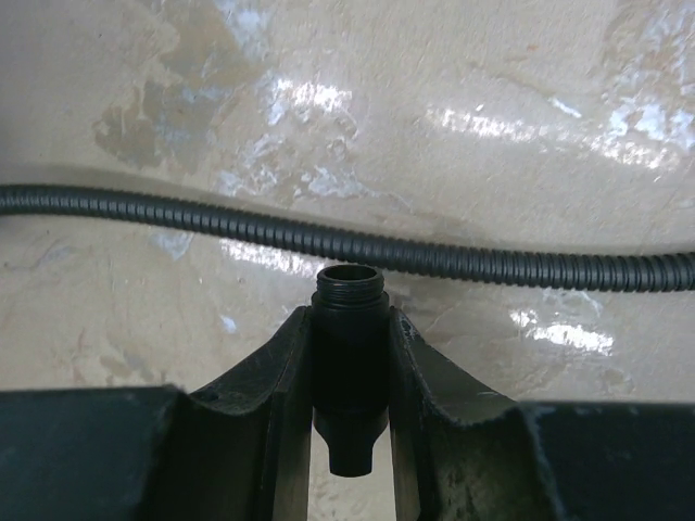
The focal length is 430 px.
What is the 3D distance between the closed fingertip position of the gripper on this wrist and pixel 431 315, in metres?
0.04

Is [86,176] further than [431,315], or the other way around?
[86,176]

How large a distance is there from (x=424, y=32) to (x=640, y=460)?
165 millimetres

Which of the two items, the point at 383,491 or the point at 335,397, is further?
the point at 383,491

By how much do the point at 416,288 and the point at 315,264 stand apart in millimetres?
45

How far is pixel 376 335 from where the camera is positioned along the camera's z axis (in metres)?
0.12

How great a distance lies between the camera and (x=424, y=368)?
91mm

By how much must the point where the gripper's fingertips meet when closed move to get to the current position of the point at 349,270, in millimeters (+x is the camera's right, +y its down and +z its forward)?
(-1, -17, -9)

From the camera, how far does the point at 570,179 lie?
0.516 feet

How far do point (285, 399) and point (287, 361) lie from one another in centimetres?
2.1

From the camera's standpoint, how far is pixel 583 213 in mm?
158

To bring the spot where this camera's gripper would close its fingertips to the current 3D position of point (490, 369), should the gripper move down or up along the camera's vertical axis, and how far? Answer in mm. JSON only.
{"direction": "down", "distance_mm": 25}

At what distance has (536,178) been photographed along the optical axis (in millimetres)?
160

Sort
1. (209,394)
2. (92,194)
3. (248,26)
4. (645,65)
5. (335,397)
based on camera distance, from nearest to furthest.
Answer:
(209,394) < (335,397) < (645,65) < (248,26) < (92,194)

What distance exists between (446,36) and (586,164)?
0.07 m

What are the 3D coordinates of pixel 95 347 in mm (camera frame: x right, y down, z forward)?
(-138, 43, 224)

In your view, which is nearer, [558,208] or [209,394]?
[209,394]

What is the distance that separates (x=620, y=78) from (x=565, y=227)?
0.05 metres

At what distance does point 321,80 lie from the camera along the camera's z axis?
6.74 inches

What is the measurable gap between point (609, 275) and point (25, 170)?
271 millimetres

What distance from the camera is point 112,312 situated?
0.22m

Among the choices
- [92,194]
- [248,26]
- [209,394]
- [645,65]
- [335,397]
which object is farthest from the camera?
[92,194]

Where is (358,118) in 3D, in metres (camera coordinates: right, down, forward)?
(0.001, -0.059, 0.171)

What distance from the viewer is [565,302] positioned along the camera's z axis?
0.544 ft

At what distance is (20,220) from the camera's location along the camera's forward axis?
21.9 centimetres

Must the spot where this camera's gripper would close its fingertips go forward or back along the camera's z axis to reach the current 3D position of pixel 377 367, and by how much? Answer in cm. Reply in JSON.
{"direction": "back", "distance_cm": 2.3}

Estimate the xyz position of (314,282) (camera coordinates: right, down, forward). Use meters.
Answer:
(-0.018, 0.007, 0.188)
